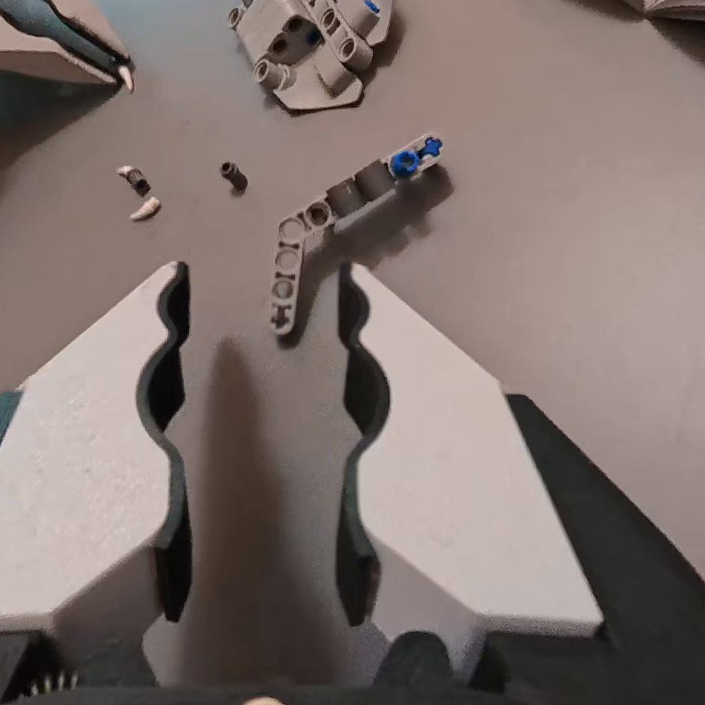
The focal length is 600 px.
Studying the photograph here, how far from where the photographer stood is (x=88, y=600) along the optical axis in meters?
0.062

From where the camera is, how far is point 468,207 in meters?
0.157

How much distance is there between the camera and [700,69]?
14.5cm

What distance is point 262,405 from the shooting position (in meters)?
0.162

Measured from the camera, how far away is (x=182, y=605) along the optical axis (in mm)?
137

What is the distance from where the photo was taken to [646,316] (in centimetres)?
13.5

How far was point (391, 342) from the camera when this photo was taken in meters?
0.106

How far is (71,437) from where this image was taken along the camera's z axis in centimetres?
7.9

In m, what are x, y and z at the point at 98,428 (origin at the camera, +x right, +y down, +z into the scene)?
(-0.037, 0.011, 0.081)

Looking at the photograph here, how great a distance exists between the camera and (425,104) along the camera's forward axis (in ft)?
0.558
